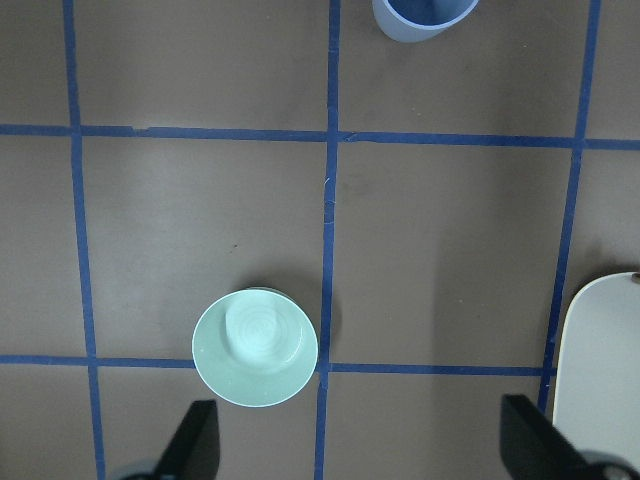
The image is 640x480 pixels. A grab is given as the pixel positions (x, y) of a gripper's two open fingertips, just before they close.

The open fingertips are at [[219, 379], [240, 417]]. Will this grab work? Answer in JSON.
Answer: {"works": false, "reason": "finger_hits_object"}

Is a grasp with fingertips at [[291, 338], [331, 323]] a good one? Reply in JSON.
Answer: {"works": true}

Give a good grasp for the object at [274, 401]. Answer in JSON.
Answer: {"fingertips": [[293, 349], [324, 358]]}

